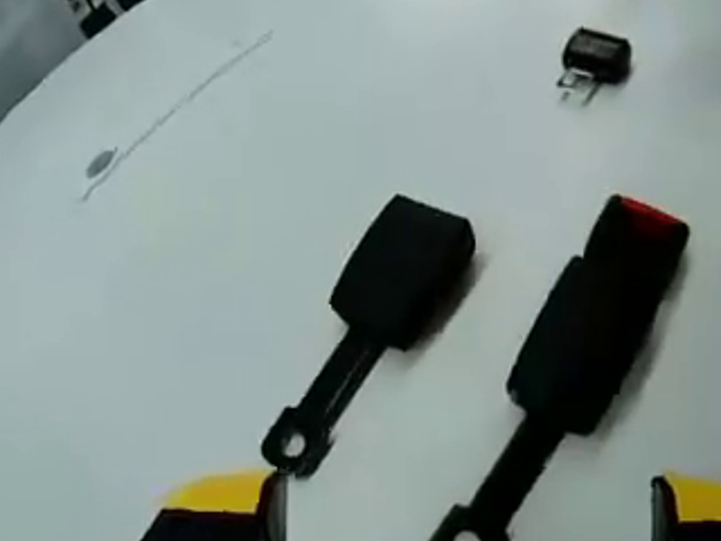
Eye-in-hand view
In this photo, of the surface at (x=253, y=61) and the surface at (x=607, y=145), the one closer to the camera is the surface at (x=607, y=145).
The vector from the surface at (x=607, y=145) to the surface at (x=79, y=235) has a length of 44 cm.
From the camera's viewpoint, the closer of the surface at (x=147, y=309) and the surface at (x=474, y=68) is the surface at (x=147, y=309).
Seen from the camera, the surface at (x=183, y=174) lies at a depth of 39 cm.
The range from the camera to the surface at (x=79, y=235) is 39 cm.
